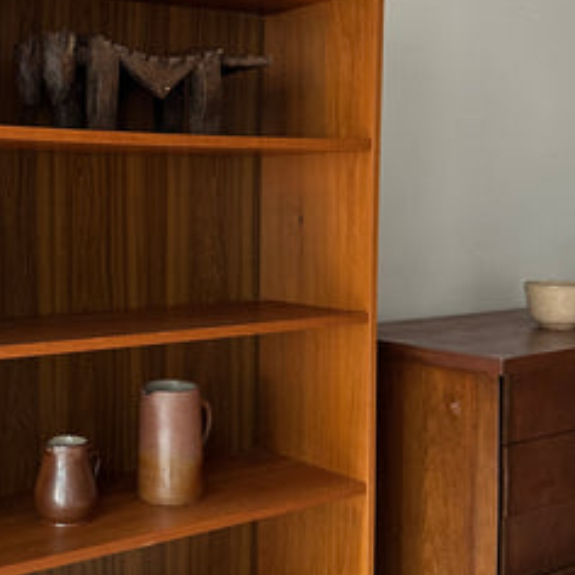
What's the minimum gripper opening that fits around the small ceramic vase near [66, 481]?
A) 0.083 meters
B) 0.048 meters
A
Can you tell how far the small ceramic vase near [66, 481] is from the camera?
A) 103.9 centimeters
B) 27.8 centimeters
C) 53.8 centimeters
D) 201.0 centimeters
D
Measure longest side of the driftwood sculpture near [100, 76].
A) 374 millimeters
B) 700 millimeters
A
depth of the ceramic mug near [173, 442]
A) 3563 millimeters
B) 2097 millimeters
B
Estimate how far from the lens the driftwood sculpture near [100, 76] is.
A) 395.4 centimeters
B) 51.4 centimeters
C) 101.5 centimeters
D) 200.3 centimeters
D
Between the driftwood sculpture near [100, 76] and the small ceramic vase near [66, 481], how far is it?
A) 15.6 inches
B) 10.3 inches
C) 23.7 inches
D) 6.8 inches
C
